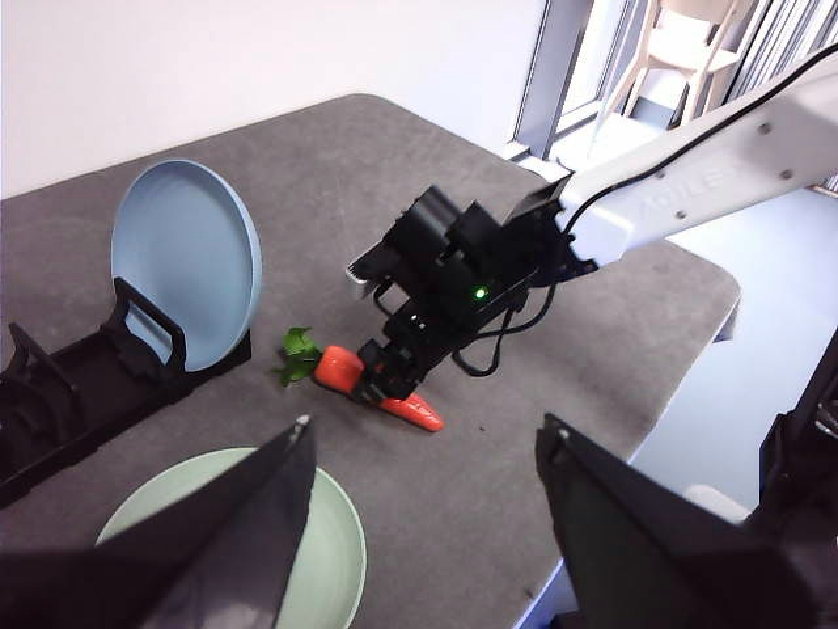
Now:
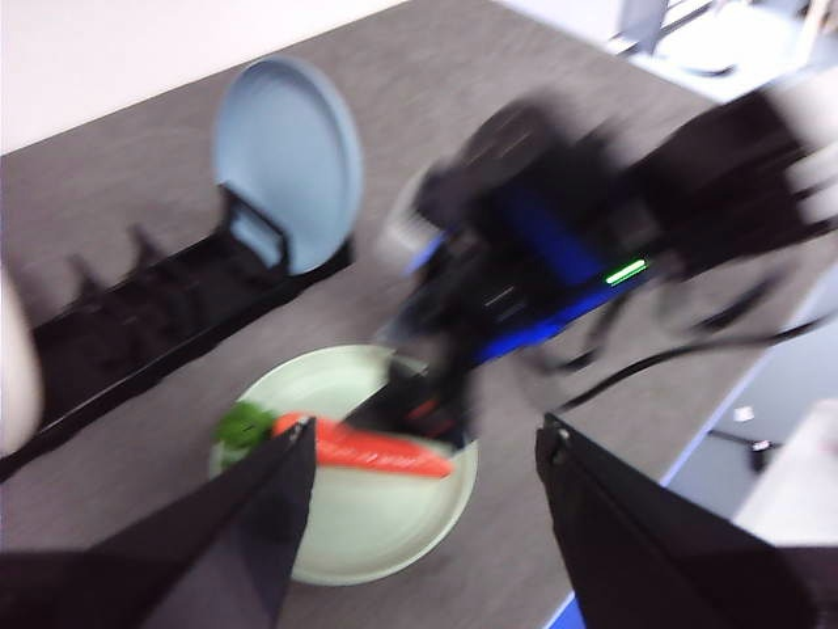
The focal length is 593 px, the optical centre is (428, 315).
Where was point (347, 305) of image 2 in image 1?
[243, 404]
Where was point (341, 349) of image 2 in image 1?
[229, 451]
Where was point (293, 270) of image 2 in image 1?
[187, 367]
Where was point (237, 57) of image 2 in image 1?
[142, 149]
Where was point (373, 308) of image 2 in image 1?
[271, 406]
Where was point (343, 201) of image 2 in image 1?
[241, 299]
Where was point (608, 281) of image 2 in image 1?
moved
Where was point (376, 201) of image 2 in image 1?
[279, 295]
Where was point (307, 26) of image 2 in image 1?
[216, 123]
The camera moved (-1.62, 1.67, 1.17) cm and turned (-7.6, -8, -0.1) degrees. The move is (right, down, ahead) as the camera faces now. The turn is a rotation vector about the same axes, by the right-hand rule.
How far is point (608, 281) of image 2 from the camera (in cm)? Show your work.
Match in image 1: it moved, so can't triangulate
Depth by eye ≈ 29.1 cm
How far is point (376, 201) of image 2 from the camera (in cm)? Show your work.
Match in image 1: (279, 295)
Lens distortion: small
Without the rotation = (279, 295) rotated by (7.6, 8, 0.1) degrees = (363, 217)
Parallax in y = 217 - 201 = 16 px
Pixels from centre = 217 - 315 = -98 px
Depth = (focal length · move down - pixels from centre · move ahead) / parallax = (593 · 1.67 - (-98) · 1.17) / 16 = (990.31 - (-114.66)) / 16 = 1104.97 / 16 = 69.1 cm
